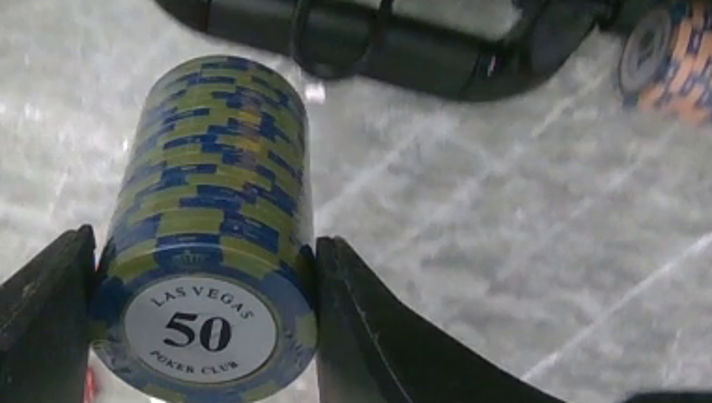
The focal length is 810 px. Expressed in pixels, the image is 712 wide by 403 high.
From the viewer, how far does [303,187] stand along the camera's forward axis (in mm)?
160

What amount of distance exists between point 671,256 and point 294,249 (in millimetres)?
220

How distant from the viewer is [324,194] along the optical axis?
0.30 m

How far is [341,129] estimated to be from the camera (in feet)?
0.97

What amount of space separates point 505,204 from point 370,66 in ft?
0.26

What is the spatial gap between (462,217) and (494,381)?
227mm

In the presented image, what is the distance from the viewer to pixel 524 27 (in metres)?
0.26

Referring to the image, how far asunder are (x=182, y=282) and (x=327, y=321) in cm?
2.5

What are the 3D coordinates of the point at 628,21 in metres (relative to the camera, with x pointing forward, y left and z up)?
(0.242, -0.077, 0.052)

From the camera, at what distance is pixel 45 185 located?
0.30 metres

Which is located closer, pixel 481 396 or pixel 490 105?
pixel 481 396

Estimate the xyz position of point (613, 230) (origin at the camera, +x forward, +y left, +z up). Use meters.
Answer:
(0.316, -0.093, -0.010)

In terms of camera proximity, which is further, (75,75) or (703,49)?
(75,75)

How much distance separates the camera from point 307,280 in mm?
138

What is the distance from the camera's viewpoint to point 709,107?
262 mm

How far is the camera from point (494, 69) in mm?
268

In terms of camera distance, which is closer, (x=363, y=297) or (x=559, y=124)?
(x=363, y=297)

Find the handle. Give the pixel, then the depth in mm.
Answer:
(344, 40), 262 mm
